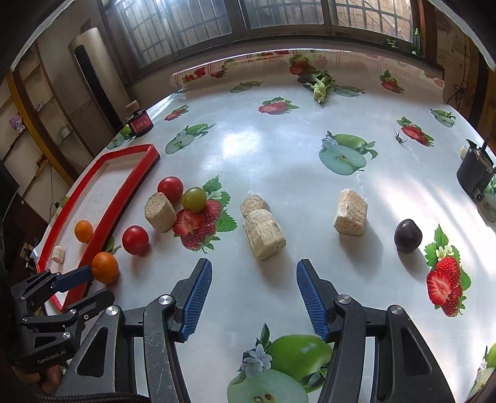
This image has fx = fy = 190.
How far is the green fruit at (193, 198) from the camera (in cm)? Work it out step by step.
Real size ≈ 2.7 cm
Edge pixels: (191, 212), (196, 186)
Size in pixels = √((196 - 191)² + (212 - 186)²) = 26 px
Depth = focal length × real size / size in pixels = 190 × 2.7 / 26 = 19.7 cm
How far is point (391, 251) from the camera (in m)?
0.135
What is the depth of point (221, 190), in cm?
21.5
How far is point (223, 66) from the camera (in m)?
0.419
